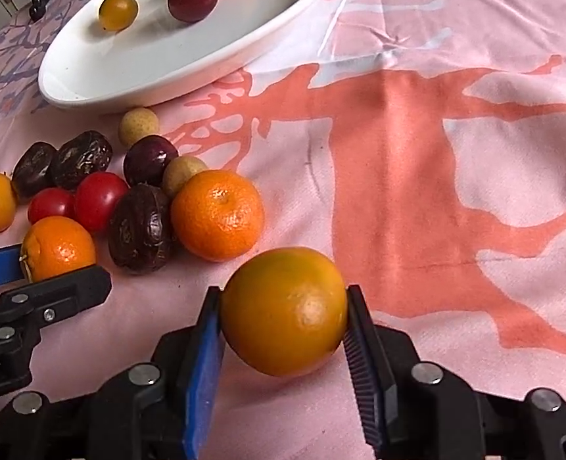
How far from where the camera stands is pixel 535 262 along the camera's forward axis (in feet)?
0.432

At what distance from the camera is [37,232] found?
6.62 inches

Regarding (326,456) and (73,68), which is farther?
(73,68)

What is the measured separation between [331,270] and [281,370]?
0.031m

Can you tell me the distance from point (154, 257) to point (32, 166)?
0.442 feet

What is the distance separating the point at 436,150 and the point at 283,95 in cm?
9.5

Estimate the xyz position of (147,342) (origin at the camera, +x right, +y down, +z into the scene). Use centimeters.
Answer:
(-5.8, 4.9, 16.2)

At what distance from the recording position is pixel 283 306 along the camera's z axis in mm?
103

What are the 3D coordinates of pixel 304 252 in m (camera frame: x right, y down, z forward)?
(0.006, 0.006, 0.113)

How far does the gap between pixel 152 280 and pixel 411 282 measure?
11.3cm

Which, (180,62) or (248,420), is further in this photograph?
(180,62)

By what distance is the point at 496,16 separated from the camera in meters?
0.205

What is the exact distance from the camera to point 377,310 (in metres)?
0.144

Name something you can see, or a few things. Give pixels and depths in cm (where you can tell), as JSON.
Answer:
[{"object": "yellow-orange fruit", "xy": [284, 321], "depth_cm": 10.2}, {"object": "plate", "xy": [293, 4]}]

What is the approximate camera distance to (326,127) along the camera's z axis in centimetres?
19.5

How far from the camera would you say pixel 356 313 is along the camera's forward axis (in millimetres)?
102

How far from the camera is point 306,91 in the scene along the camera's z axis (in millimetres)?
215

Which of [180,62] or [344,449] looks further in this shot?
[180,62]
